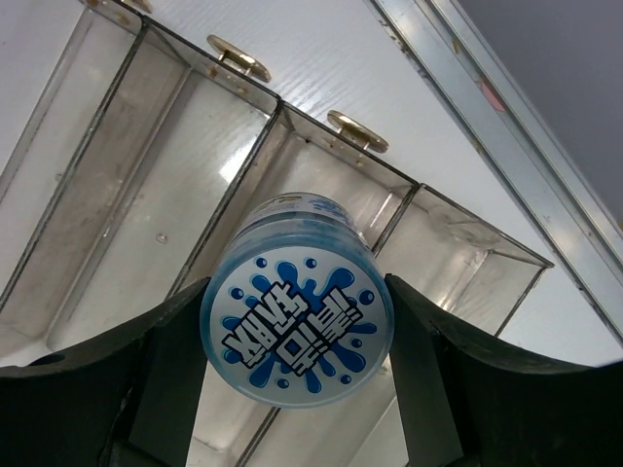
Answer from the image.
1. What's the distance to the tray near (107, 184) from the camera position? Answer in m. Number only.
0.236
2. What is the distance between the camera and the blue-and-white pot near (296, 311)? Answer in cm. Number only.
11.7
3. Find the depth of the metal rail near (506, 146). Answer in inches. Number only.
10.2
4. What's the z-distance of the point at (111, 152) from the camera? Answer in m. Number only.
0.221
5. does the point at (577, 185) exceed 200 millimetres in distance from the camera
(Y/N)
Y.
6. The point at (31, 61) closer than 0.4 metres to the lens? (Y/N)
Y.
